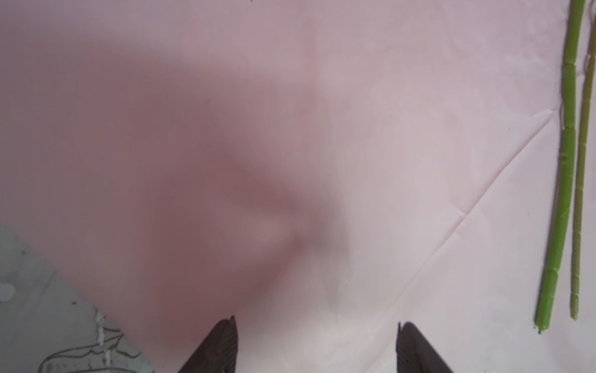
Operator: Please report the distance between the lens and the spot at pixel (213, 238). Answer in cm.
Robot: 11.5 cm
Operator: The spot at pixel (301, 71) and the spot at pixel (456, 326): which of them is farther from the lens?
Robot: The spot at pixel (456, 326)
Operator: Okay, the spot at pixel (559, 168) versus the spot at pixel (174, 88): which one's closer to the camera?
Robot: The spot at pixel (174, 88)
Operator: Find the depth of the spot at pixel (35, 92). Answer in cm.
Robot: 9.6 cm
Operator: What's the distance to the spot at pixel (142, 287) from the camera position? Answer in cm.
Robot: 11.0 cm
